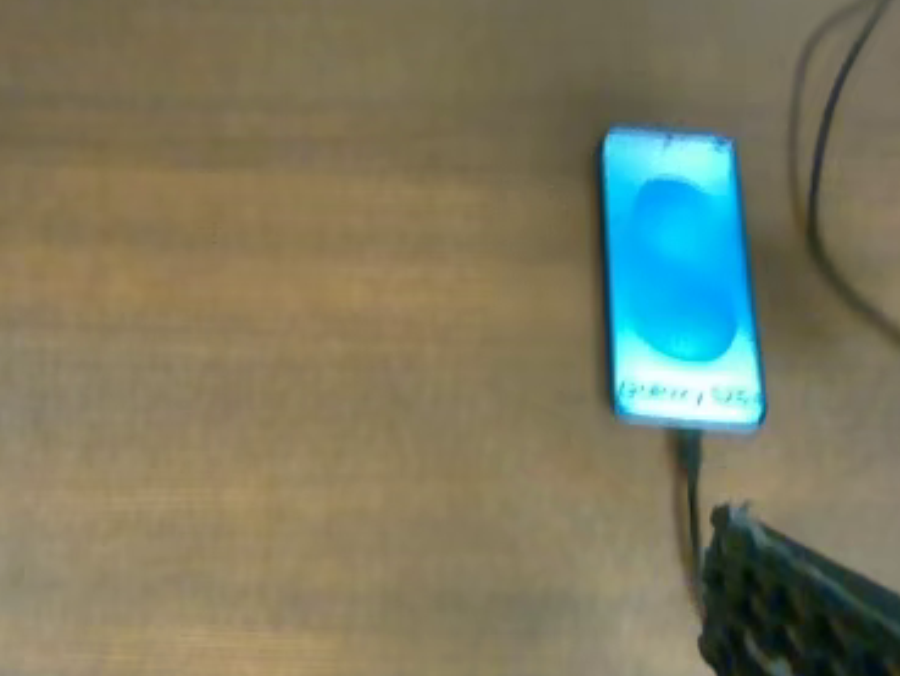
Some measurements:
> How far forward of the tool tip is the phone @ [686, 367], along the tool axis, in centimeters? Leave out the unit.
25.4
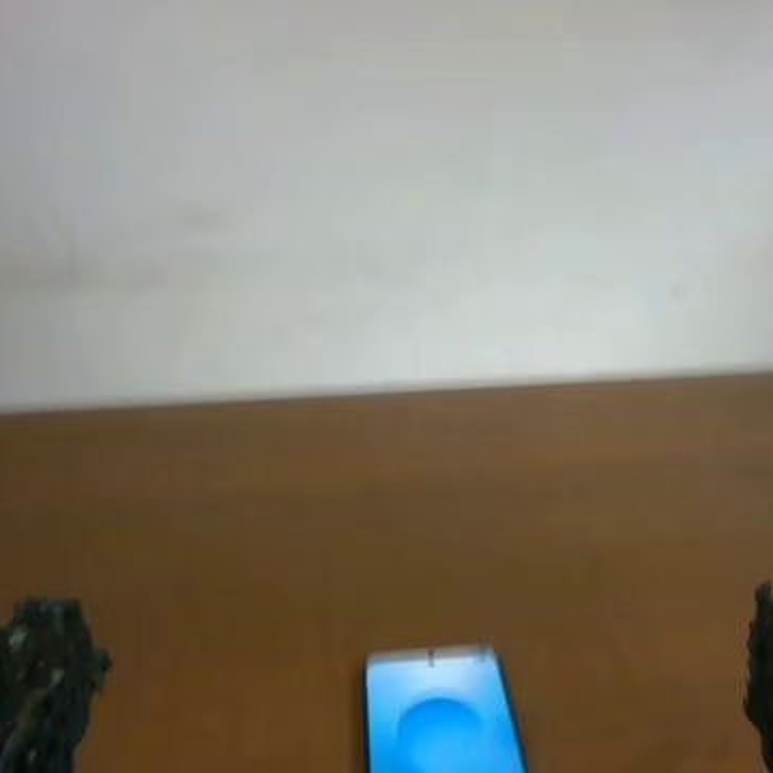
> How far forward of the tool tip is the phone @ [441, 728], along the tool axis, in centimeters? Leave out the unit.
16.7
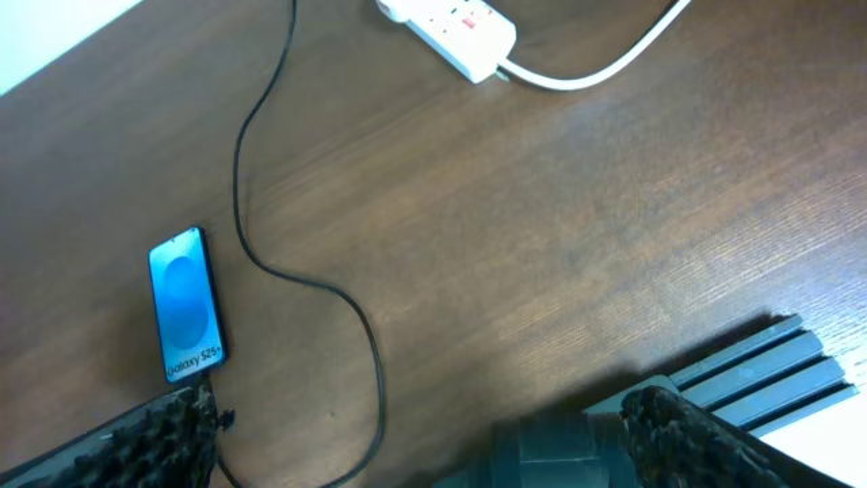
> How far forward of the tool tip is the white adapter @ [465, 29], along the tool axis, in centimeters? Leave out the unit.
42.1
